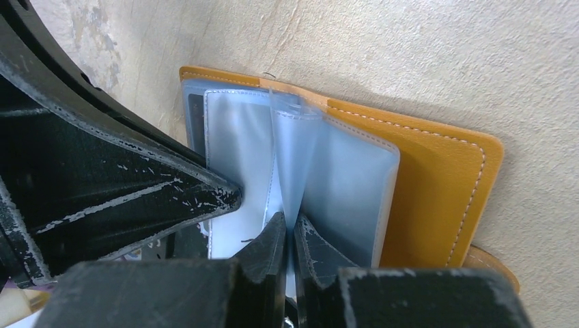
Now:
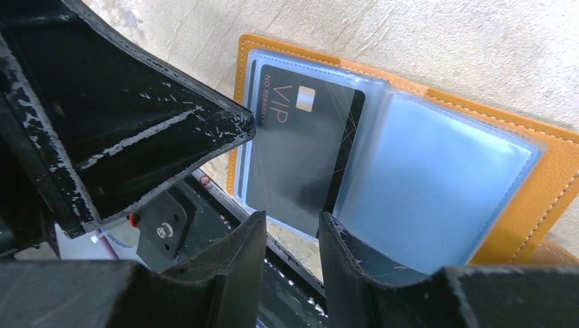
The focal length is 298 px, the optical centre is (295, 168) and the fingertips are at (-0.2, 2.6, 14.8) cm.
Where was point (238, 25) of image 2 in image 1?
[182, 36]
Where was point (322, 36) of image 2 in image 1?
[247, 36]
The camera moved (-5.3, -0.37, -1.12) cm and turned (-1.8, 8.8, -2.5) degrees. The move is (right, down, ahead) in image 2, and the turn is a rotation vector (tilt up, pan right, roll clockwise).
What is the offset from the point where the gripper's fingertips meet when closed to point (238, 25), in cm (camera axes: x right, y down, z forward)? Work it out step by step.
In image 1: (182, 36)
Lens distortion: small
Without the rotation = (182, 36) rotated by (1.8, -8.8, 2.5) degrees = (130, 8)
Disparity in x = 130 − 238 = -108 px
Pixels from centre = 130 − 295 = -165 px
Depth = (focal length × move right − pixels from centre × move ahead) / disparity = (298 × (-5.3) − (-165) × (-1.12)) / (-108) = (-1579.4 − 184.8) / (-108) = -1764.2 / (-108) = 16.3 cm
Right of the camera = (x − centre x) × depth / focal length = (238 − 295) × 16.3 / 298 = -3.1 cm
Down from the camera = (y − centre y) × depth / focal length = (25 − 168) × 16.3 / 298 = -7.8 cm
Offset = (right, down, depth) − fingertips = (-3.1, -7.8, 16.3) − (-0.2, 2.6, 14.8) = (-2.9, -10.4, 1.5) cm
Between the fingers? no
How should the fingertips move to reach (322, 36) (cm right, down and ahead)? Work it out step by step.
In image 1: (247, 36)
Lens distortion: small
Without the rotation = (247, 36) rotated by (1.8, -8.8, 2.5) degrees = (204, 16)
Disparity in x = 204 − 322 = -118 px
Pixels from centre = 204 − 295 = -91 px
Depth = (focal length × move right − pixels from centre × move ahead) / disparity = (298 × (-5.3) − (-91) × (-1.12)) / (-118) = (-1579.4 − 101.92) / (-118) = -1681.32 / (-118) = 14.2 cm
Right of the camera = (x − centre x) × depth / focal length = (322 − 295) × 14.2 / 298 = 1.3 cm
Down from the camera = (y − centre y) × depth / focal length = (36 − 168) × 14.2 / 298 = -6.3 cm
Offset = (right, down, depth) − fingertips = (1.3, -6.3, 14.2) − (-0.2, 2.6, 14.8) = (1.5, -8.9, -0.6) cm
Between the fingers? no
